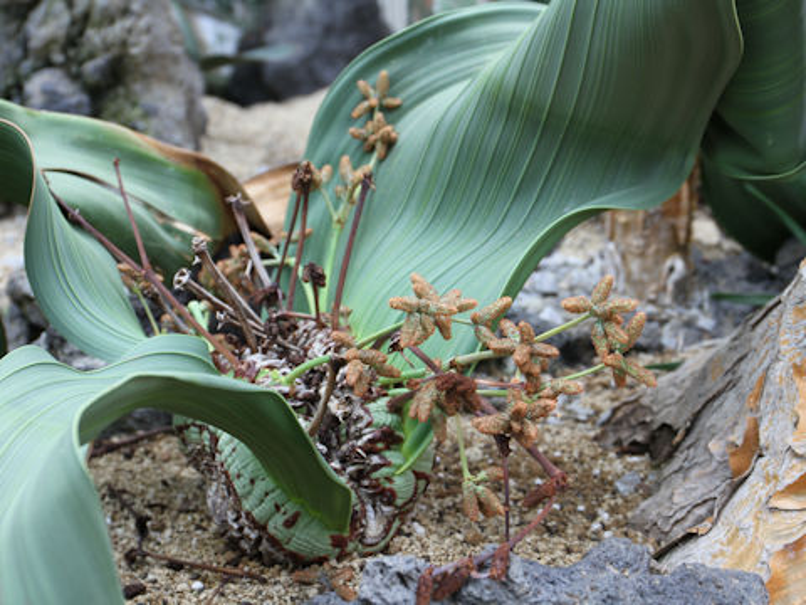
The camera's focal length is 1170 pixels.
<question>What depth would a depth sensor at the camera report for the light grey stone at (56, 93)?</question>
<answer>around 1.86 m</answer>
